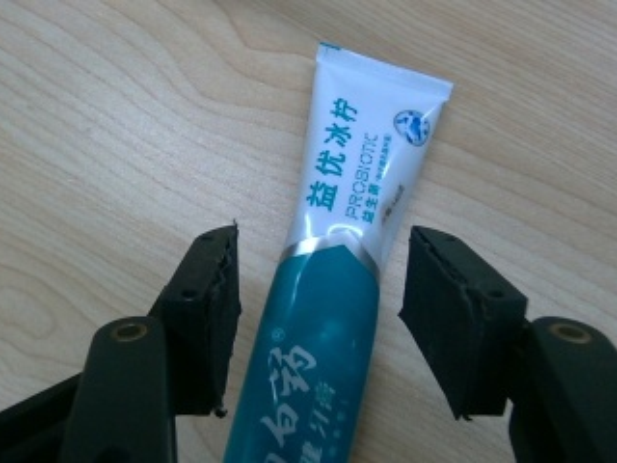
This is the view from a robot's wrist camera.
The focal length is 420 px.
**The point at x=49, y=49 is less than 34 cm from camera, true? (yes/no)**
yes

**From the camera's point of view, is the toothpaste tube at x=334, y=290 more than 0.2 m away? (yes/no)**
no

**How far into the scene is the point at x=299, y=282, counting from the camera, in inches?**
4.5 in

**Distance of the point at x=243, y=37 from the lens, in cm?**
15.3 cm

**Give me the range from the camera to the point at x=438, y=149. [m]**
0.147 m

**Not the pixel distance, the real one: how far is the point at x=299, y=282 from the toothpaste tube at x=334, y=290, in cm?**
1.0 cm

